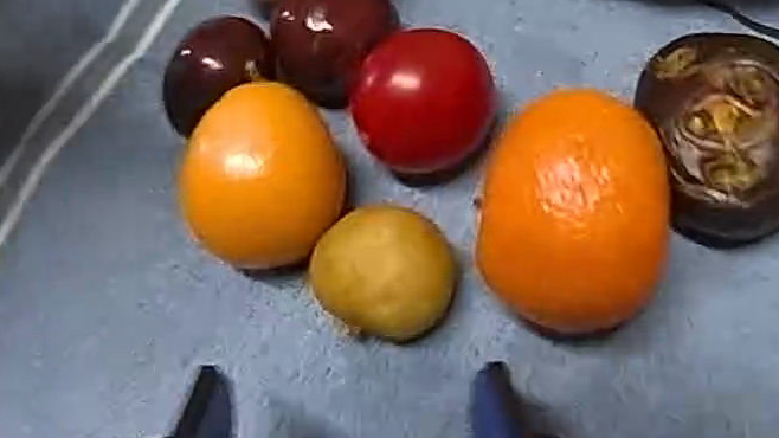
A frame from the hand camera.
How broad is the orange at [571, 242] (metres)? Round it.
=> 0.03 m
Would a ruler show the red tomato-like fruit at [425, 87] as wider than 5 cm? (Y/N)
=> N
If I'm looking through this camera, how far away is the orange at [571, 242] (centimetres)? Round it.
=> 12 cm
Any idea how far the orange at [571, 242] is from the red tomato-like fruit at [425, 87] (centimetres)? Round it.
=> 5 cm
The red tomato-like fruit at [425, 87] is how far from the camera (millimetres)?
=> 148 mm
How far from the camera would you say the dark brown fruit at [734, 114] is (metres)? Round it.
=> 0.13 m
